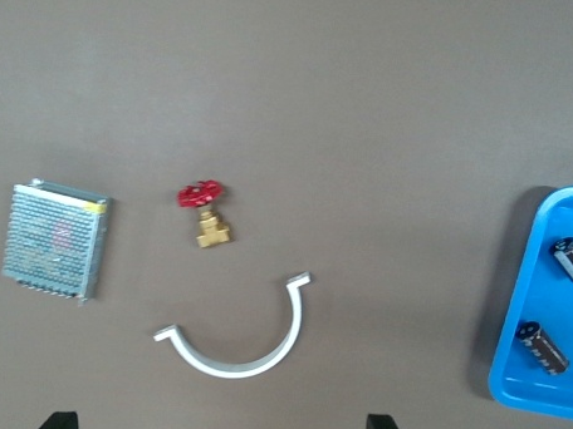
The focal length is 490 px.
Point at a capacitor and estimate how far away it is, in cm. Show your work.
Pixel: (543, 346)
Edge pixels: (521, 324), (563, 371)
Size in the image = sqrt((563 - 521)^2 + (371 - 324)^2) = 63 px
Actual size: about 6.9 cm
Depth = focal length * actual size / size in the image = 490 * 6.9 / 63 = 53.7 cm
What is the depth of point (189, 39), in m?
0.55
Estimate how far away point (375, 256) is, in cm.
57.8
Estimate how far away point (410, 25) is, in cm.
52.9
